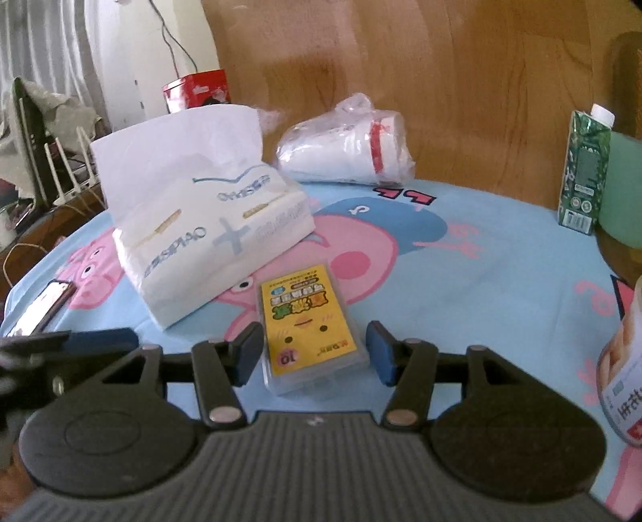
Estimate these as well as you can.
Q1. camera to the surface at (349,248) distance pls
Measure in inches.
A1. 9.4in, roughly.

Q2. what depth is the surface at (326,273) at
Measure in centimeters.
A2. 20.3cm.

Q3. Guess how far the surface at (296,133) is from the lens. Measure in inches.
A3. 13.6in, roughly.

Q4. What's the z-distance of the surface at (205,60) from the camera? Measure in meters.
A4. I'd estimate 0.530m.

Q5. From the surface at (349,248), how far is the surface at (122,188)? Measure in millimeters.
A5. Just about 177mm.

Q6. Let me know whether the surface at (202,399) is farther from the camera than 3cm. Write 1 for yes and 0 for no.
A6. 1

